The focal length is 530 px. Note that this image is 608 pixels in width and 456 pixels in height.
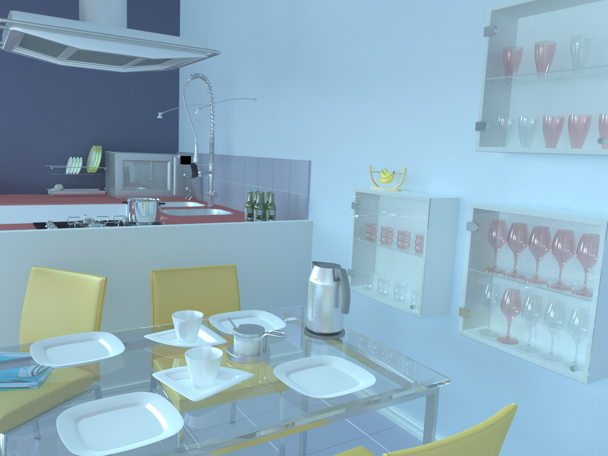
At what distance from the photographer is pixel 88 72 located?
416cm

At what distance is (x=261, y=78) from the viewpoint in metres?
3.28

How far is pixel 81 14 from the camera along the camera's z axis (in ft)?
7.77

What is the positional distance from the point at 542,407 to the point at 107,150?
3735 millimetres

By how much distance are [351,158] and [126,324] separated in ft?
4.25

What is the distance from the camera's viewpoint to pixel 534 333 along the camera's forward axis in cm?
156

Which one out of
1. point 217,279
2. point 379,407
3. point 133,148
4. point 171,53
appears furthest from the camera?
point 133,148

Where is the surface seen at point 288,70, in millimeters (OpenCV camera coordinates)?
(-90, -896, 3005)

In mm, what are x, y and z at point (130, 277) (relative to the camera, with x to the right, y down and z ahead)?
(-776, 222, 2362)

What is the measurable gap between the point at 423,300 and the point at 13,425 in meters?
1.37

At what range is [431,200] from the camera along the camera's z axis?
1.90 meters

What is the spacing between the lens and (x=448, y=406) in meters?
2.07

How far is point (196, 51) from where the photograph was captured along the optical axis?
240 cm

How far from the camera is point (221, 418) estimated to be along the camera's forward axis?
1.13m

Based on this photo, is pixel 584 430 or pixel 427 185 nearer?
pixel 584 430

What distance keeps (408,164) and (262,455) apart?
4.27 feet

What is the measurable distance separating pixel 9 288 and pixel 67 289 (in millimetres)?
398

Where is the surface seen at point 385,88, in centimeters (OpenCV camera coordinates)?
(36, -61, 231)

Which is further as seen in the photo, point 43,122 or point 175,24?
point 175,24

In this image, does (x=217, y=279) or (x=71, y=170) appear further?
(x=71, y=170)

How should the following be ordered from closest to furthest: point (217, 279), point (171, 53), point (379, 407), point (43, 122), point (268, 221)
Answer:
1. point (379, 407)
2. point (217, 279)
3. point (171, 53)
4. point (268, 221)
5. point (43, 122)

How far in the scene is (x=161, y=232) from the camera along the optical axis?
2.41 metres

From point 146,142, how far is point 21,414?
11.9 ft
